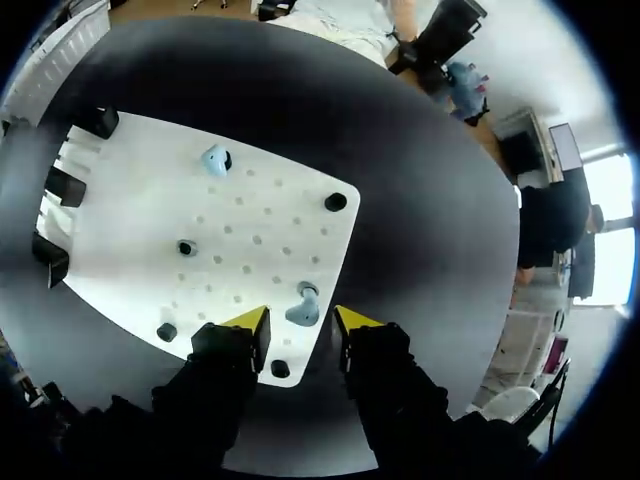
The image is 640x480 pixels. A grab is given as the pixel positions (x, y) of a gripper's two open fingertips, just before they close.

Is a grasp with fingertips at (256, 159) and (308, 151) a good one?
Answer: No

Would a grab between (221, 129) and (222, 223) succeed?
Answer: Yes

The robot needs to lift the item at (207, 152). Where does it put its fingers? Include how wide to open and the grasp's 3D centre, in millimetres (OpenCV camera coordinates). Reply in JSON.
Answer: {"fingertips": [[192, 178], [246, 169]], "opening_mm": 35, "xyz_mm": [-56, -37, 120]}

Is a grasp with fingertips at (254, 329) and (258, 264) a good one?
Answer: No

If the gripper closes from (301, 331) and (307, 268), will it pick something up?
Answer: Yes

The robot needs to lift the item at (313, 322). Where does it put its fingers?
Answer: [[259, 322], [336, 286]]

